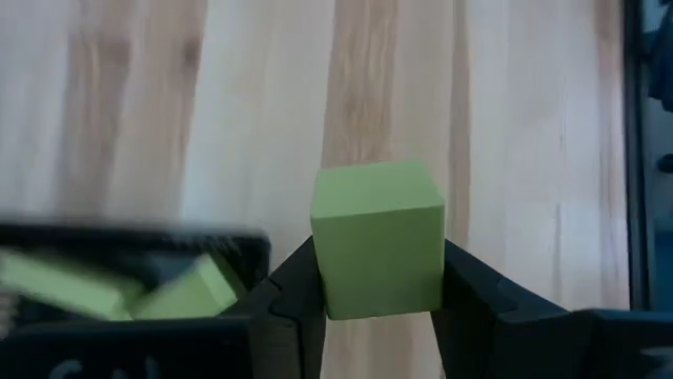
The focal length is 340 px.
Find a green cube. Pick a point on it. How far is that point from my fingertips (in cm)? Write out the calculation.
Where the fingertips would meet: pixel (371, 252), depth ≈ 11.0 cm
Green cube: pixel (376, 206), depth ≈ 8.1 cm
Ahead = object depth - fingertip depth = 8.1 - 11.0 = -2.9 cm
Right of the fingertips ≈ -0.1 cm
Down from the fingertips ≈ -1.6 cm
Total distance = √(ahead² + right² + down²) = √((-2.9)² + (-0.1)² + (-1.6)²) = 3.3 cm
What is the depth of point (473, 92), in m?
0.257
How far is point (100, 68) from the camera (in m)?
0.223
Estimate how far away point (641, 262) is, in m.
0.256
